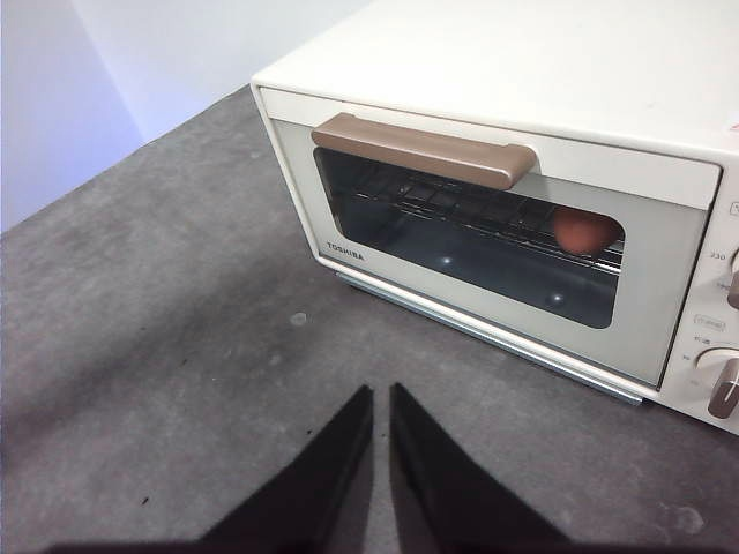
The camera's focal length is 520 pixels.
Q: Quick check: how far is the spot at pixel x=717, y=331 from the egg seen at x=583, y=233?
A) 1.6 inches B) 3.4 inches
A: B
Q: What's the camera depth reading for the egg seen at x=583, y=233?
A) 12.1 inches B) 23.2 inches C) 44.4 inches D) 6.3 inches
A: A
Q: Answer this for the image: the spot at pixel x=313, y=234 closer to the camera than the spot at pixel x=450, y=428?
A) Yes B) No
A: B
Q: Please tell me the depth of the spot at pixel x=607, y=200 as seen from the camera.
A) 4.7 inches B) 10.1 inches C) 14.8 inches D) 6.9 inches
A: B
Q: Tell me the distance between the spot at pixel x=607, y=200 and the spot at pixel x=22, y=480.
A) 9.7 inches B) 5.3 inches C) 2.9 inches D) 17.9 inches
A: D
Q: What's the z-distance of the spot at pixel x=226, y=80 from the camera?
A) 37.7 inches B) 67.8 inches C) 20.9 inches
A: A
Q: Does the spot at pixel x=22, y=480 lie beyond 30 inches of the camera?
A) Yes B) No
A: B
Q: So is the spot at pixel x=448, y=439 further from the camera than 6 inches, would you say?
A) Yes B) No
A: B
